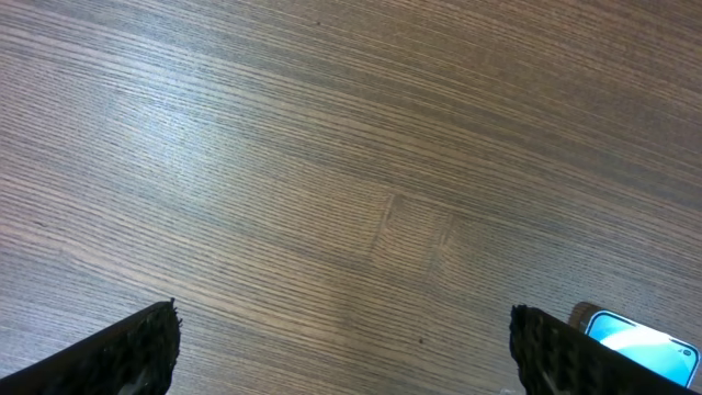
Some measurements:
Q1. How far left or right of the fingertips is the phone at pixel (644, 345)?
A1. Right 175mm.

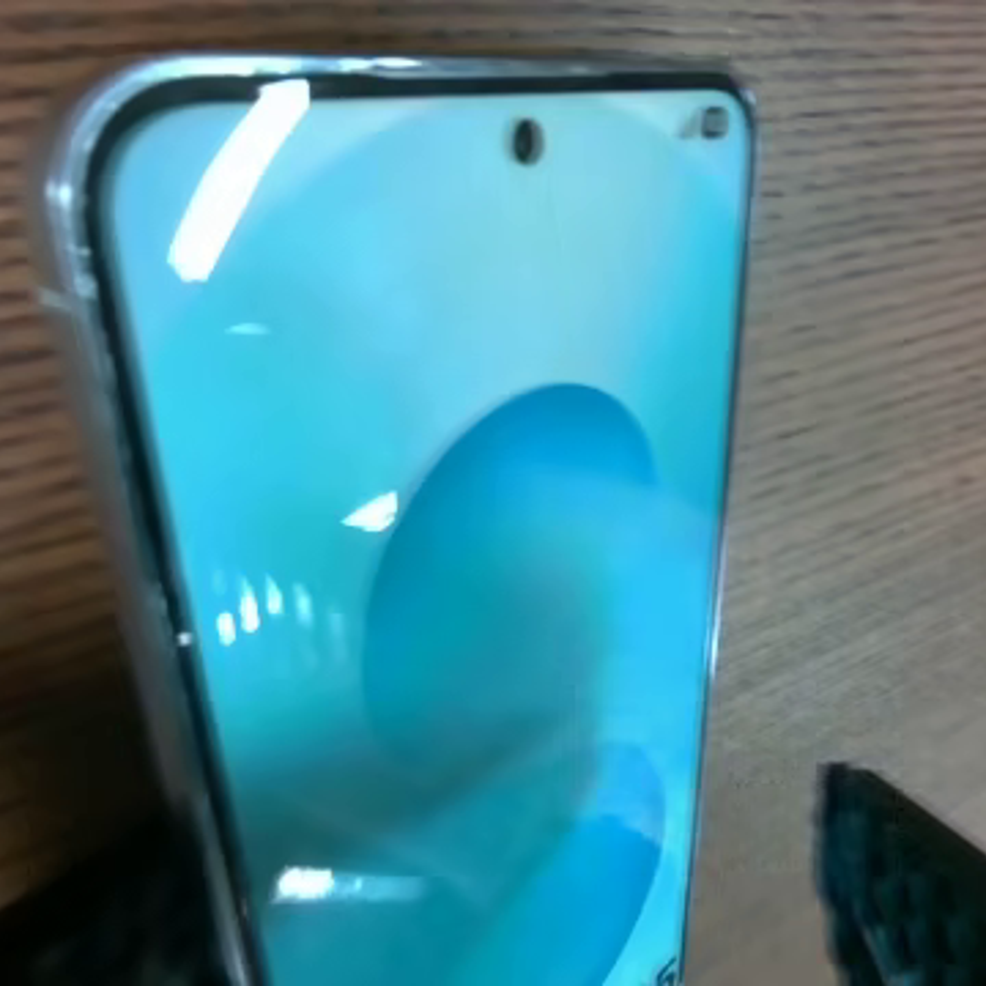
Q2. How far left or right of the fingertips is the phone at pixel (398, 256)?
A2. Left 11mm.

